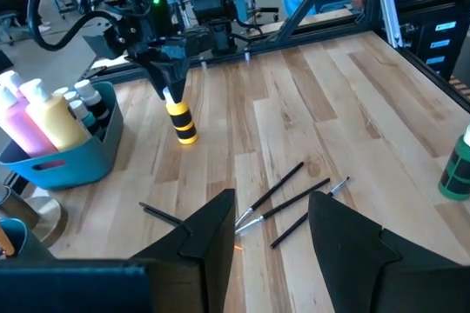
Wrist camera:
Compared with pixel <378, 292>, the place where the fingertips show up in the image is higher.
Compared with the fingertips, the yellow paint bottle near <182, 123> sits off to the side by 11.8 centimetres left.
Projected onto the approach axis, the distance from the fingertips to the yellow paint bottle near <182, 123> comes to 35.2 centimetres.
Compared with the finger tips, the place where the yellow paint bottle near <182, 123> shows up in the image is higher.
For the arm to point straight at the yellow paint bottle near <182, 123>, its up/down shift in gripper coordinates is 4.7 centimetres down.
